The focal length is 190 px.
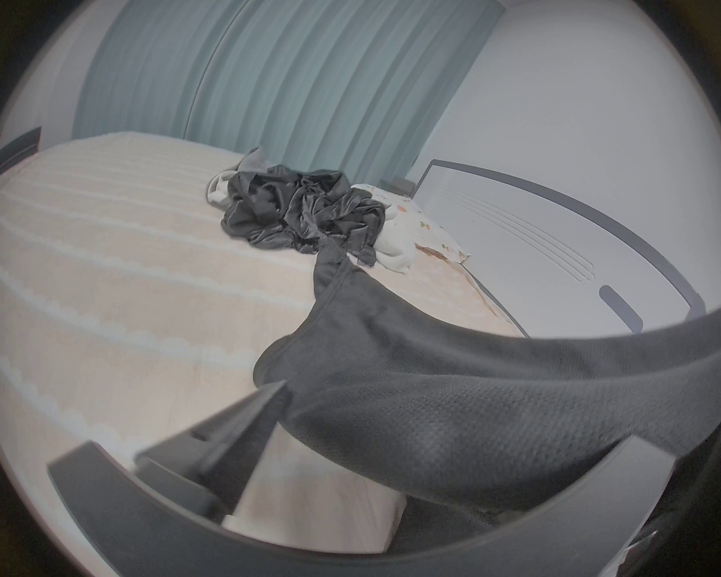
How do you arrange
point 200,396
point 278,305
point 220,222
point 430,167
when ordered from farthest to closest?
point 430,167, point 220,222, point 278,305, point 200,396

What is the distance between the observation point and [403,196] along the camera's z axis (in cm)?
122.3

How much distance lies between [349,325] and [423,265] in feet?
1.401

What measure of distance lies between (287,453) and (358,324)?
0.440ft

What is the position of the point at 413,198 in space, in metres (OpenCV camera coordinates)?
(0.364, -0.598, 1.206)

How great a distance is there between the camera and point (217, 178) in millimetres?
285

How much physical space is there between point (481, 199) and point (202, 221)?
3.124 feet

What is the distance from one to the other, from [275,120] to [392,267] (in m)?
1.401

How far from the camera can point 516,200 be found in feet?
1.866

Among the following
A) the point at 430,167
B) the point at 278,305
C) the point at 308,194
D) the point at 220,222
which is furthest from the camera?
the point at 430,167

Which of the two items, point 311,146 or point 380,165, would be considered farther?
point 380,165

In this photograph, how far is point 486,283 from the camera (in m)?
0.632

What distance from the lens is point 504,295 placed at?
0.560 meters

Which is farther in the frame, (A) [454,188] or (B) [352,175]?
(B) [352,175]

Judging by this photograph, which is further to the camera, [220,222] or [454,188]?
[454,188]

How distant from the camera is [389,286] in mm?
353

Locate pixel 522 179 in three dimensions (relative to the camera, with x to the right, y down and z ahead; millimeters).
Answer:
(631, -422, 553)

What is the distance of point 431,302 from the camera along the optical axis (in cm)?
38.0

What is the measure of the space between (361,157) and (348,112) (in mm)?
353

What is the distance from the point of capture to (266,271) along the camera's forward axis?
228mm

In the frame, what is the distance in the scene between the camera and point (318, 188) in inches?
13.22

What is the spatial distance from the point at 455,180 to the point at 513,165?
1.061 ft

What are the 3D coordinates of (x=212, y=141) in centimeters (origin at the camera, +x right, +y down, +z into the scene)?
(-104.0, -103.9, 96.6)
